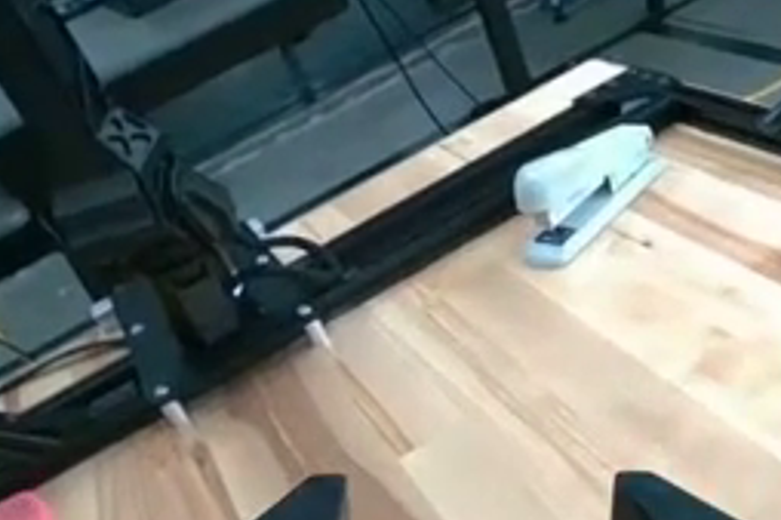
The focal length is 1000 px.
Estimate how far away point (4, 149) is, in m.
0.927
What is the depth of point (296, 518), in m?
0.092
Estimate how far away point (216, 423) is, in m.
0.639
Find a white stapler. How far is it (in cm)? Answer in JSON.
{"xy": [579, 186], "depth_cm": 64.8}
